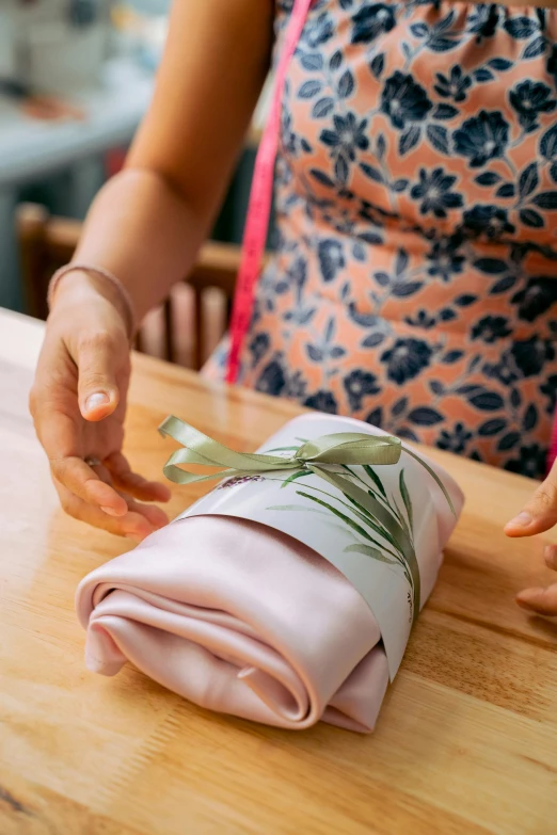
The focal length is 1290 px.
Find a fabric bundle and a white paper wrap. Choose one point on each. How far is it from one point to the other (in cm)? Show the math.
Fabric bundle: at (247, 622), depth ~ 66.5 cm
White paper wrap: at (349, 523), depth ~ 71.6 cm
Gap in the image plane ~ 7.3 cm
Depth gap = 71.6 - 66.5 = 5.1 cm
Straight-line distance = sqrt(gap in the image plane**2 + depth gap**2) = sqrt(7.3**2 + 5.1**2) = 8.9 cm
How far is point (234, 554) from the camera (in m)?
0.69
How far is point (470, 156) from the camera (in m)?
0.97
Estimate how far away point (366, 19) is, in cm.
97.8
